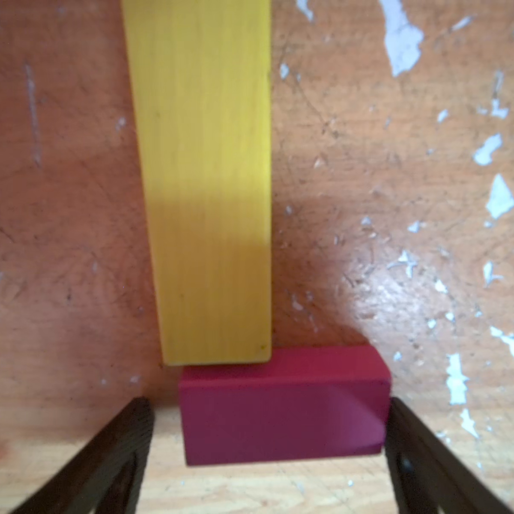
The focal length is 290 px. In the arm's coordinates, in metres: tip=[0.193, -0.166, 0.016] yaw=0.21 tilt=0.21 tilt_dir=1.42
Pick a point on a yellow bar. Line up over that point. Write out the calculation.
Yellow bar: pixel (209, 177)
Where the gripper would land: (264, 412)
Offset right in the image: about -0.013 m
Offset up in the image: about 0.071 m
Image right, in the arm's axes = (cos(yaw), sin(yaw)) = (cos(0.21), sin(0.21)) = (0.978, 0.208)
Image up, in the arm's axes = (-sin(yaw), cos(yaw)) = (-0.208, 0.978)
Move = offset right * image right + offset up * image up = -0.013 * (0.978, 0.208) + 0.071 * (-0.208, 0.978) = (-0.027, 0.067) m
Goal = tip + move = (0.193, -0.166) + (-0.027, 0.067) = (0.166, -0.099) m
Distance to move = sqrt((-0.027)^2 + 0.067^2) = 0.072 m
Lined up before the move (within 0.02 m)? 0.072 >= 0.02, so no
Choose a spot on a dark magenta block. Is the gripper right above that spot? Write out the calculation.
Dark magenta block: pixel (282, 407)
Where the gripper would land: (264, 412)
Offset right in the image: about 0.004 m
Offset up in the image: about 0.013 m
Image right, in the arm's axes = (cos(yaw), sin(yaw)) = (cos(0.21), sin(0.21)) = (0.978, 0.208)
Image up, in the arm's axes = (-sin(yaw), cos(yaw)) = (-0.208, 0.978)
Move = offset right * image right + offset up * image up = 0.004 * (0.978, 0.208) + 0.013 * (-0.208, 0.978) = (0.001, 0.014) m
Goal = tip + move = (0.193, -0.166) + (0.001, 0.014) = (0.194, -0.152) m
Distance to move = sqrt(0.001^2 + 0.014^2) = 0.014 m
Lined up (within 0.02 m)? 0.014 < 0.02, so yes
